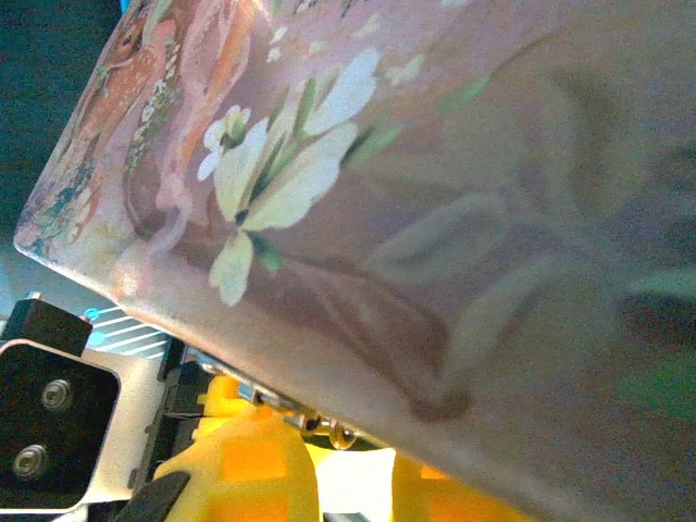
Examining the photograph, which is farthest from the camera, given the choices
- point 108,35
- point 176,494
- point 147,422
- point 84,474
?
point 108,35

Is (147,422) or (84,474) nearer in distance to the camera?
(84,474)

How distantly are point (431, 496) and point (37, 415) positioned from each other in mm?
120

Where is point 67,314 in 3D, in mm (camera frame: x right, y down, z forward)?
(-91, 16, 136)

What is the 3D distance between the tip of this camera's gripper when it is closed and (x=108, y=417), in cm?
9.7

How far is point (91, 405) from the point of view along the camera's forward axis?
0.449ft

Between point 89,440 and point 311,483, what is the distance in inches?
4.33

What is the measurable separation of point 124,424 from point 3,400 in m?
0.04

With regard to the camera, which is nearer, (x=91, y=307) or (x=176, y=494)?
(x=176, y=494)

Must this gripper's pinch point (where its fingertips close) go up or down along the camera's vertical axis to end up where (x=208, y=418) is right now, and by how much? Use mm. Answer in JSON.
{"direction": "down", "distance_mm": 18}

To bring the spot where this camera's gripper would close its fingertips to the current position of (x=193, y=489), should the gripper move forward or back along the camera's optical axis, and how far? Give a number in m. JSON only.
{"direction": "back", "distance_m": 0.034}

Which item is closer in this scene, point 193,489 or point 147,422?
point 193,489

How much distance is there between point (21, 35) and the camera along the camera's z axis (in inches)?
18.59

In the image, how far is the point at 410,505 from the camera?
0.06 m

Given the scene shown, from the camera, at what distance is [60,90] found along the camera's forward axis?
506 millimetres

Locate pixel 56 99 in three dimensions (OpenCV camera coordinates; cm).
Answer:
(-35.2, -19.9, 50.5)

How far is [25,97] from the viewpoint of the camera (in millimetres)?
486

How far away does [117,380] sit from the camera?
14.6 centimetres

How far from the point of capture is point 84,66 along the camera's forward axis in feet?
1.69

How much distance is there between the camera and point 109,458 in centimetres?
14.3

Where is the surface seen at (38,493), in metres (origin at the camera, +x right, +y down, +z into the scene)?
(-0.088, 0.065, 0.120)

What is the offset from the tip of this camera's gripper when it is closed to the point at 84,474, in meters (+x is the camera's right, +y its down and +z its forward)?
(-0.085, 0.031, 0.039)

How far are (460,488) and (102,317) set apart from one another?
64.5 centimetres

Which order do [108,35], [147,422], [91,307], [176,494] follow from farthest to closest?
[91,307]
[108,35]
[147,422]
[176,494]

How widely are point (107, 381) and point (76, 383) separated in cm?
1.0

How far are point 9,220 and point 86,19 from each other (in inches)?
10.18

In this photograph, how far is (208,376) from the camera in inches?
6.02
